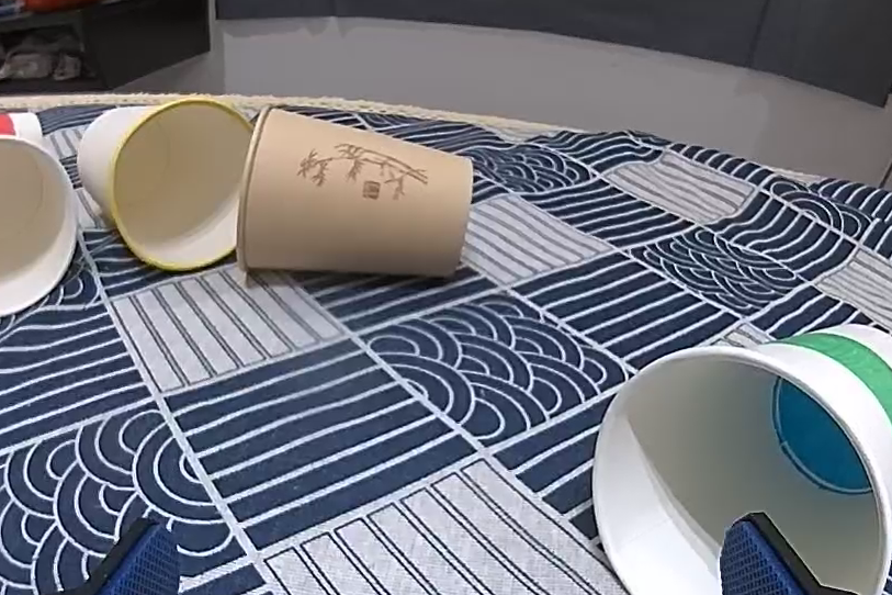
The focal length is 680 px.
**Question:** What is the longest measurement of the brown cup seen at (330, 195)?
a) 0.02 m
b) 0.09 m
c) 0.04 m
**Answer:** b

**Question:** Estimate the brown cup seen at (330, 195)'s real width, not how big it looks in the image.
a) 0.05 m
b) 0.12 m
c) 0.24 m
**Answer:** a

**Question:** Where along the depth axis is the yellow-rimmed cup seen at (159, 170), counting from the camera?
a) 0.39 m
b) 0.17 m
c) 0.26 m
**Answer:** c

